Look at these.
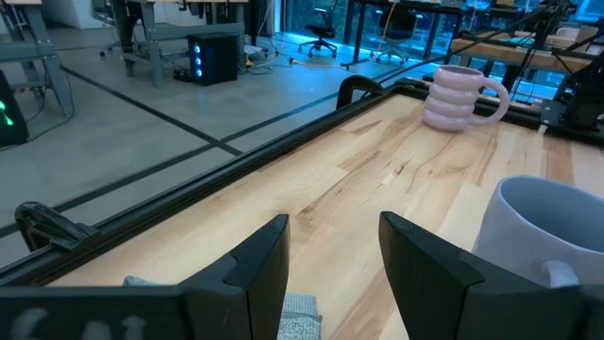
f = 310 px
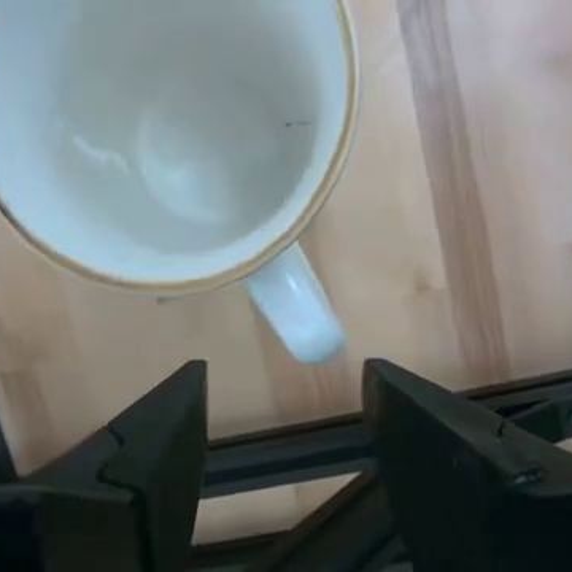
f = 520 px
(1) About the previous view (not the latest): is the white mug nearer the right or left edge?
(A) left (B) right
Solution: (B) right
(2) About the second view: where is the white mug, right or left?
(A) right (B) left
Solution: (B) left
